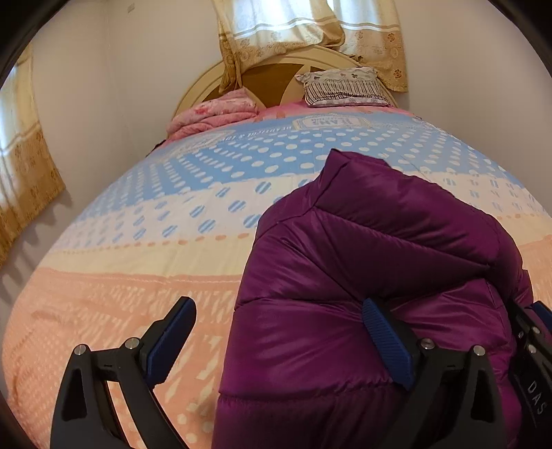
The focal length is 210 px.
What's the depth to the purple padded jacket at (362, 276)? 10.0 centimetres.
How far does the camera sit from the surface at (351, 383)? 6.9 centimetres.
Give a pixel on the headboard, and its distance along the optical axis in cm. (276, 74), 121.6 centimetres
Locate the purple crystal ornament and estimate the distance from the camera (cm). I can't see the purple crystal ornament here.
